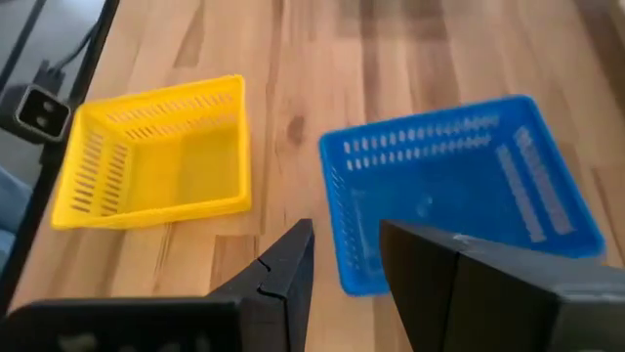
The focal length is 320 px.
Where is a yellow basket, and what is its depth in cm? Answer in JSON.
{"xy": [157, 164], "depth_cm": 30.5}
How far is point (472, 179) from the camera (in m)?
0.259
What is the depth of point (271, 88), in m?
0.321
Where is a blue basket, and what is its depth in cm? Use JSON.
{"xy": [459, 170], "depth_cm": 26.3}
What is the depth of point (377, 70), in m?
0.311
